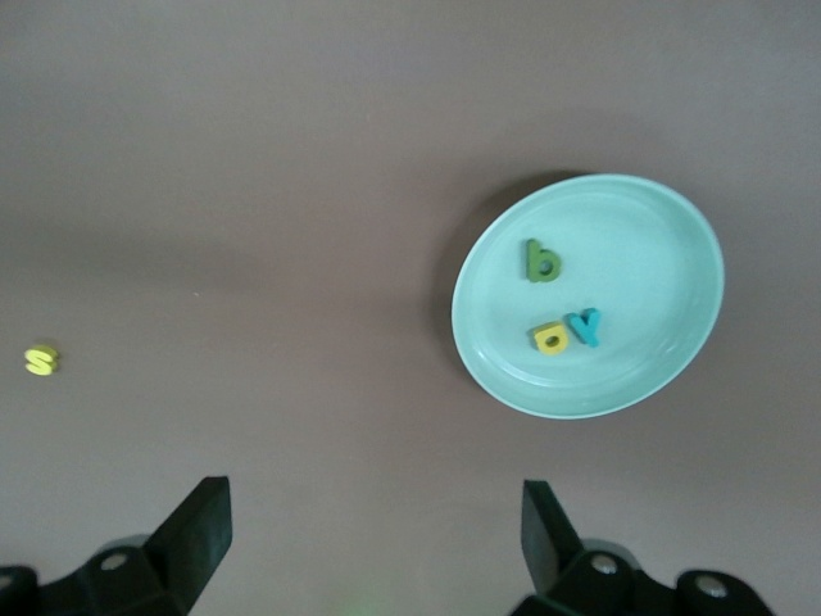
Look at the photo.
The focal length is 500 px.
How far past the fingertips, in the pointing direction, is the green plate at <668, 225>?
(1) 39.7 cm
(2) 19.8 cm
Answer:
2
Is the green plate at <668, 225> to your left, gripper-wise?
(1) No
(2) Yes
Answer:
1
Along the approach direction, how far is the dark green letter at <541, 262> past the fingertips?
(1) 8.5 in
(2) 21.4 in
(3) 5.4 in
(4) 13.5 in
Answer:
1
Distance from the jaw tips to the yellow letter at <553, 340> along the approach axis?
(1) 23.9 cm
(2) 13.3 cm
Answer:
1
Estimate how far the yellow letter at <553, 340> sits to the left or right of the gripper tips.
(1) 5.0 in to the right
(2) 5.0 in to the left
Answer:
1
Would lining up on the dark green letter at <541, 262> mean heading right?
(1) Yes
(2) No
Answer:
1
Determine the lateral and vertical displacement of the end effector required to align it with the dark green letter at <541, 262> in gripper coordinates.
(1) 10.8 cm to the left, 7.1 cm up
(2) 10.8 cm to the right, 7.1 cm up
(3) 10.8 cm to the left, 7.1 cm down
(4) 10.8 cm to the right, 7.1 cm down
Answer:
2
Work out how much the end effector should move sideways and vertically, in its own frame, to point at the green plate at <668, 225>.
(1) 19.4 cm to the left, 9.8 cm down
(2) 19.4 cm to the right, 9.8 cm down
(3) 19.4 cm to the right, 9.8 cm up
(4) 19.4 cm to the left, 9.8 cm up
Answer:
3
